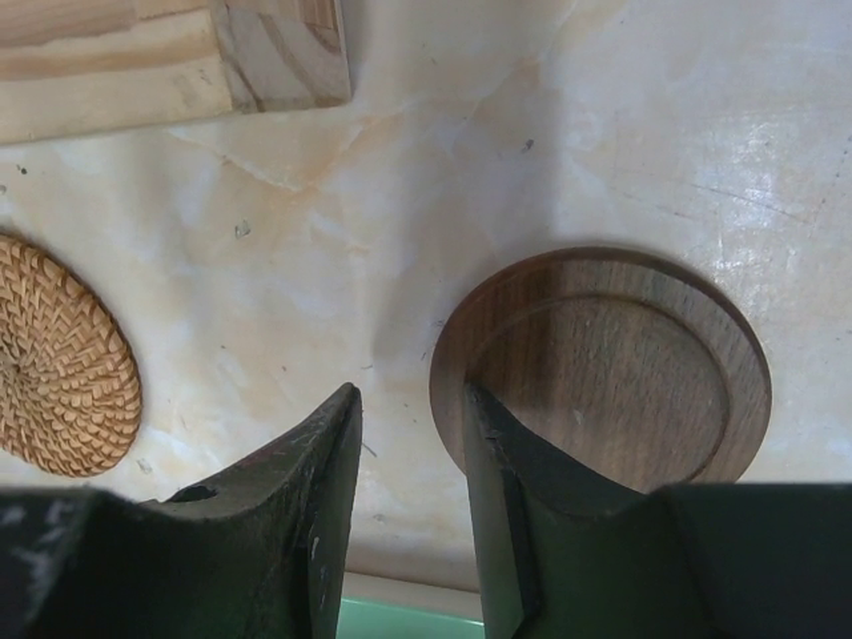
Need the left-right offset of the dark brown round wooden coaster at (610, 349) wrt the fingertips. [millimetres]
right 52 millimeters
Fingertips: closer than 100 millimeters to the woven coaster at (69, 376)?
no
